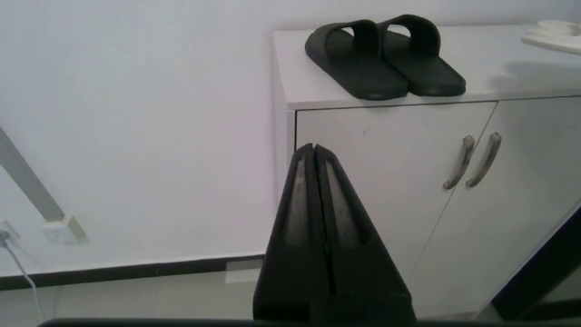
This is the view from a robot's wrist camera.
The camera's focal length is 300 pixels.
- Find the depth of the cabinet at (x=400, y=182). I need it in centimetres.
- 34.2 centimetres
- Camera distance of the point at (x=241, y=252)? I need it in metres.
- 0.750 metres
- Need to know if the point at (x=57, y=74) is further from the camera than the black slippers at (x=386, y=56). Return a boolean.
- true
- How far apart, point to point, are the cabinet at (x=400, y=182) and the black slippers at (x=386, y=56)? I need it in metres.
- 0.142 metres
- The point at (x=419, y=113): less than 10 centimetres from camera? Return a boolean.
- false
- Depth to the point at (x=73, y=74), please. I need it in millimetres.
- 436 millimetres
